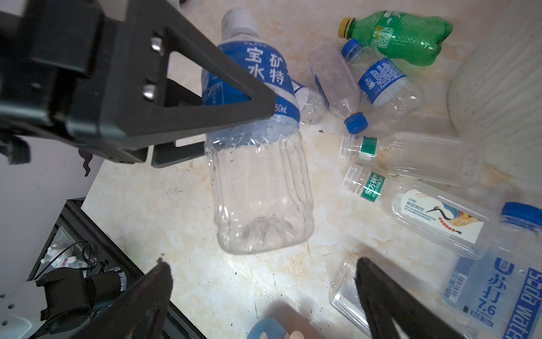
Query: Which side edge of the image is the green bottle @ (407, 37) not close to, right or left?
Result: Left
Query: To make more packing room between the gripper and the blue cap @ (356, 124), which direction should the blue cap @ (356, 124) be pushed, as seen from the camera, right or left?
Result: Right
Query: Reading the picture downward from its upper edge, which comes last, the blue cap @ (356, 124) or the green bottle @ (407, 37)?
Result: The blue cap
